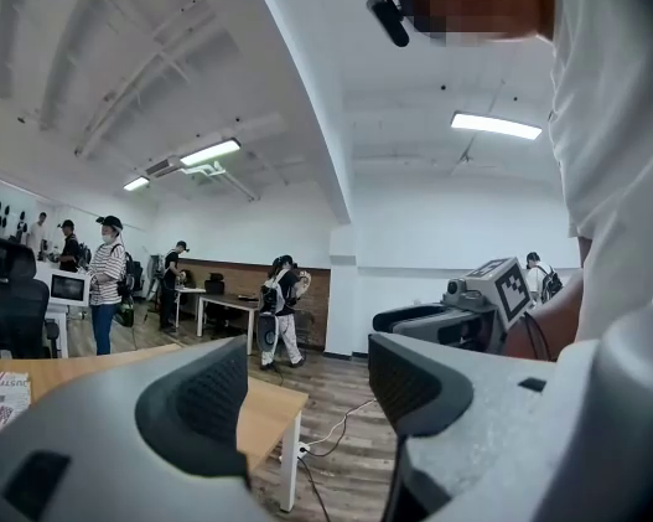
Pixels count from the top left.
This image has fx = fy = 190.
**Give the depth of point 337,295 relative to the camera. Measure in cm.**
293.2 centimetres

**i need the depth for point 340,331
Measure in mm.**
2872 millimetres

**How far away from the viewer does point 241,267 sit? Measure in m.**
3.492 metres

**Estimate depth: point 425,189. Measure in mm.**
2922 millimetres

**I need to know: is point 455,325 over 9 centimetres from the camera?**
yes

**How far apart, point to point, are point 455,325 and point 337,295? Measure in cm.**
280.1 centimetres

